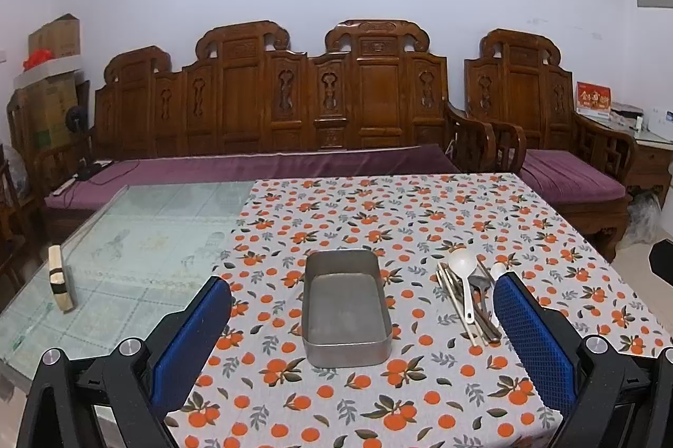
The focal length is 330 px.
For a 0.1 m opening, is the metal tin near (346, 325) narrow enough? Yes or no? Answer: no
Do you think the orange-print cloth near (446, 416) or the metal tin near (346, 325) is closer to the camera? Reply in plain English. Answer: For the orange-print cloth near (446, 416) versus the metal tin near (346, 325), closer to the camera is the orange-print cloth.
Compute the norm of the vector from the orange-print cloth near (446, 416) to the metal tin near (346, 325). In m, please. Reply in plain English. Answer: The Euclidean distance from the orange-print cloth near (446, 416) to the metal tin near (346, 325) measures 0.207 m.
